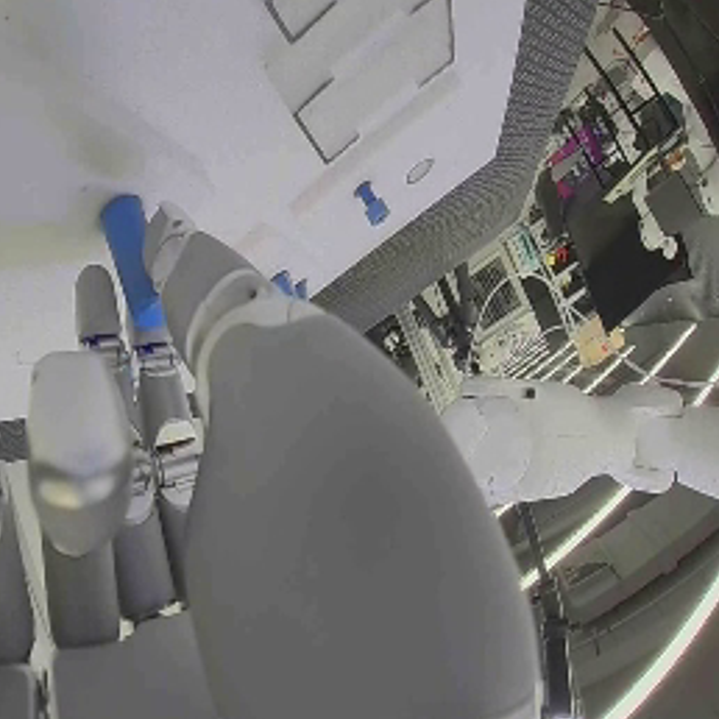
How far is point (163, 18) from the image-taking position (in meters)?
0.078

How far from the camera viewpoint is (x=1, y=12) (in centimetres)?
4.5

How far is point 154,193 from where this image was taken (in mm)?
130

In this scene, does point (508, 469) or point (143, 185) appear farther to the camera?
point (508, 469)

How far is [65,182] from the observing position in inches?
3.72

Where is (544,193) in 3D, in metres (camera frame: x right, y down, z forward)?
(1.036, -0.701, 1.919)

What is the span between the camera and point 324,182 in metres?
0.202

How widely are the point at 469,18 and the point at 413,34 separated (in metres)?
0.055

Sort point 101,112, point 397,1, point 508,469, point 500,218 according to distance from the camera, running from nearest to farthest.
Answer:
point 101,112
point 397,1
point 508,469
point 500,218

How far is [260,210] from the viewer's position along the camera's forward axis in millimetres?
189

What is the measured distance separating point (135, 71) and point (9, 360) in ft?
0.520

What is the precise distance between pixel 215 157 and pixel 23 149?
0.076m

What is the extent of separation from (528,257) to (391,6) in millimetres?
3420

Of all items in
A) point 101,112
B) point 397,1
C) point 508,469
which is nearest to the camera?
point 101,112

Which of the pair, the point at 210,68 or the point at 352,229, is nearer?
the point at 210,68

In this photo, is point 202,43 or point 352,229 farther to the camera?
point 352,229

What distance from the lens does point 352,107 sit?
5.47 inches

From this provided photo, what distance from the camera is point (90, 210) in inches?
4.41

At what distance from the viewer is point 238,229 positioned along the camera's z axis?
193mm

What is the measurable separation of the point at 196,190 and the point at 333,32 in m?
0.079

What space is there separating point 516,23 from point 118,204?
216 millimetres

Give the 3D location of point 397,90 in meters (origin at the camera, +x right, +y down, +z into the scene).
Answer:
(0.020, -0.089, 0.146)

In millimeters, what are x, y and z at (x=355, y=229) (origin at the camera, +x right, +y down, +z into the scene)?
(-1, -79, 286)
